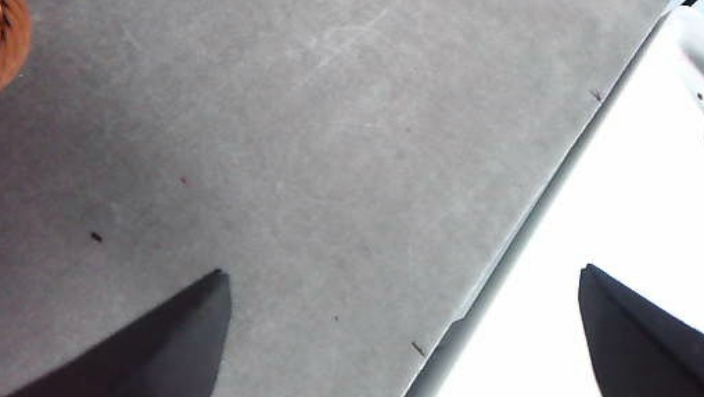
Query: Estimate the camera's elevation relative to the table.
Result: 29.6 cm.
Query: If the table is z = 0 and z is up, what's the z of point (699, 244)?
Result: 0.0 cm.
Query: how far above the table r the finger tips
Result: 18.4 cm.
